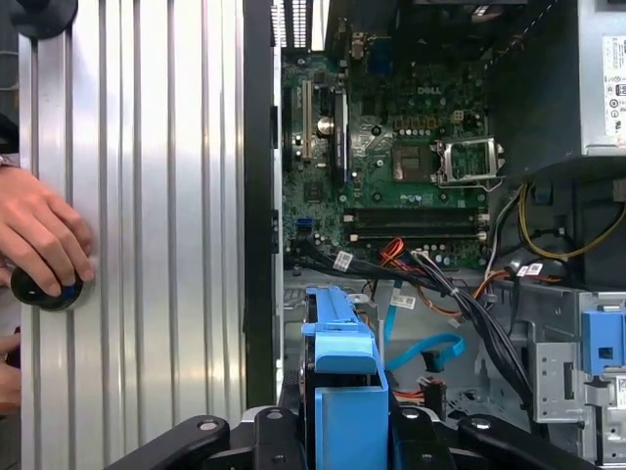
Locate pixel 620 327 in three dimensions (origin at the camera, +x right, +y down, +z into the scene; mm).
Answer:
(227, 65, 281)

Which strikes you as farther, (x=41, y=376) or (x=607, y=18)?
(x=41, y=376)

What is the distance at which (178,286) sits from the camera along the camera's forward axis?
44.6cm

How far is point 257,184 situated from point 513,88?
29.7cm

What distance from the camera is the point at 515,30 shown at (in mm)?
361

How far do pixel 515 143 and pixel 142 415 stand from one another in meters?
0.505

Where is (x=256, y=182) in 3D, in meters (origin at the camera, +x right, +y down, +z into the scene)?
(-0.038, -0.040, 0.274)

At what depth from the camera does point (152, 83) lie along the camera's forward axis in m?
0.448

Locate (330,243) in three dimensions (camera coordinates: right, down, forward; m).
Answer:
(0.022, 0.004, 0.431)

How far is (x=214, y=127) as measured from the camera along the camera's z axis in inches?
17.73

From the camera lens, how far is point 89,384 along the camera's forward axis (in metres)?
0.442

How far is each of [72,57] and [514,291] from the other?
0.545 metres

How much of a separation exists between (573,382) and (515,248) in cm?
18.3

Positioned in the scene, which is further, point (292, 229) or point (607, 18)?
point (292, 229)

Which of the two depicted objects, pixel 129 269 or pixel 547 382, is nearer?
pixel 547 382

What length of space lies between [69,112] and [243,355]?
35.1 centimetres

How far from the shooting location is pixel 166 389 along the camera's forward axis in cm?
44.5

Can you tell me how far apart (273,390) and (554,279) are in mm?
315

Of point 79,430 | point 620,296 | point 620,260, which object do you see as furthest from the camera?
point 79,430

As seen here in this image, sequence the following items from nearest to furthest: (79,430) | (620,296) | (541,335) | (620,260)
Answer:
(620,296)
(541,335)
(620,260)
(79,430)

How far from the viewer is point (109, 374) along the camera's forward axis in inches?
17.49

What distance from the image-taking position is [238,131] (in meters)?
0.454

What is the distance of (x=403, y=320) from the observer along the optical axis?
0.449 m
